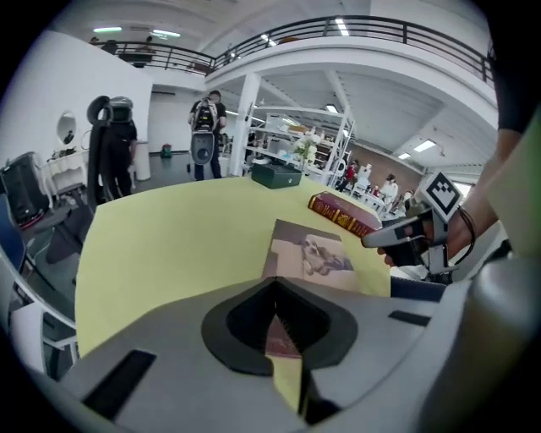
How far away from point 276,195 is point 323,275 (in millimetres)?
373

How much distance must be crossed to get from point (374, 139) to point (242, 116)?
17.942 feet

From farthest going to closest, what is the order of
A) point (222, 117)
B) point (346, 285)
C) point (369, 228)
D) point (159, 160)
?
point (159, 160), point (222, 117), point (369, 228), point (346, 285)

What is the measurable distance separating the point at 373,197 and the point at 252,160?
3.037 meters

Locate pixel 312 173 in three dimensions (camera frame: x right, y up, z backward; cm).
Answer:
(61.4, 61.9, -185.6)

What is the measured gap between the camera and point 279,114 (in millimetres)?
1865

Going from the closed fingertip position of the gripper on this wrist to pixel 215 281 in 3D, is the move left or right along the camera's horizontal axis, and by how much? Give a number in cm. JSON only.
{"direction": "left", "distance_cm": 9.4}

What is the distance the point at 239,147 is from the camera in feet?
8.633

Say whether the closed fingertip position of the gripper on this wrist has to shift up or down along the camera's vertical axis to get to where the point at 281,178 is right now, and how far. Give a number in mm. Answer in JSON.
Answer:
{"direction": "up", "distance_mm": 215}

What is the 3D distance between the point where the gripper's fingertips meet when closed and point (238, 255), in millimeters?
136

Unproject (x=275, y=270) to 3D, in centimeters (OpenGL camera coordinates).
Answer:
(0.4, -8.2, -17.7)

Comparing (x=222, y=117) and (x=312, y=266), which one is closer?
(x=312, y=266)

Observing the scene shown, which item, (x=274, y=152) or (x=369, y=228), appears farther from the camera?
(x=274, y=152)

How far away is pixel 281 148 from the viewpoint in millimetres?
2138

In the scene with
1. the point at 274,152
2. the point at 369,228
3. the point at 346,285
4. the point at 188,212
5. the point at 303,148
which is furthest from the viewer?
the point at 274,152

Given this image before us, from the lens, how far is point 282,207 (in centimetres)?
43.2

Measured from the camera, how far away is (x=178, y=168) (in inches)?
107.46

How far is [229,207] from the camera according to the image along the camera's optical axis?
35.6 cm

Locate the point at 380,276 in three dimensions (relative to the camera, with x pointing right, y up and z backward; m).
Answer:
(0.274, -0.157, -0.246)

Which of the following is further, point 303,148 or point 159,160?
point 159,160

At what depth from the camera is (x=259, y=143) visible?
287.1 centimetres

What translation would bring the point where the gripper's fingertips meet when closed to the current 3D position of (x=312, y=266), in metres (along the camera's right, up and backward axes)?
(0.058, -0.033, -0.085)

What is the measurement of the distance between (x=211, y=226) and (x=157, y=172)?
329.4 centimetres

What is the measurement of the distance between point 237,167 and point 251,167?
50.3 centimetres

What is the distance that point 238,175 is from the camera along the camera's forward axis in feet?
9.991

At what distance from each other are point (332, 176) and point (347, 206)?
79.26 inches

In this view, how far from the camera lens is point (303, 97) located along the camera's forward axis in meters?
3.107
